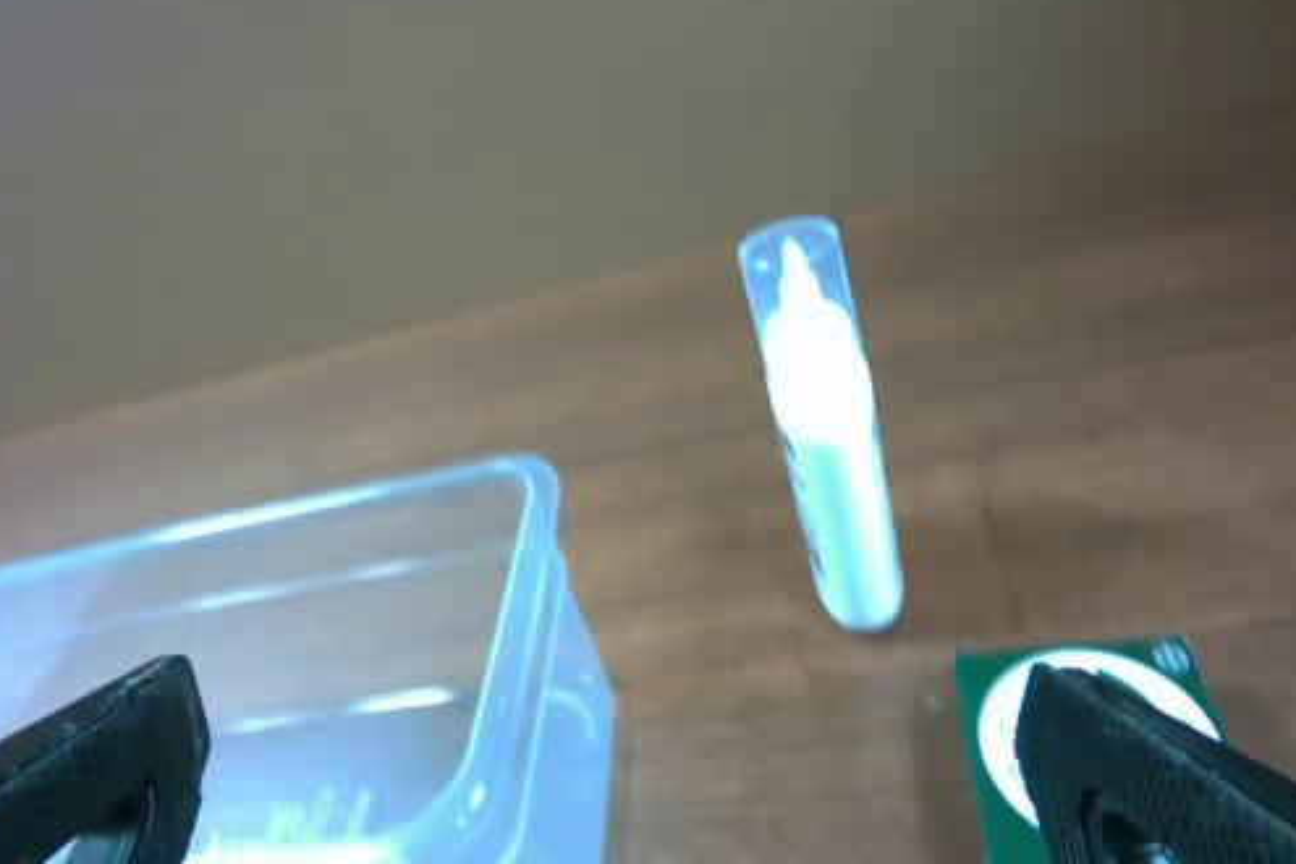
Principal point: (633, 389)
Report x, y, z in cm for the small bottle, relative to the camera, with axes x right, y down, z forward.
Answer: (5.4, -0.3, 24.7)
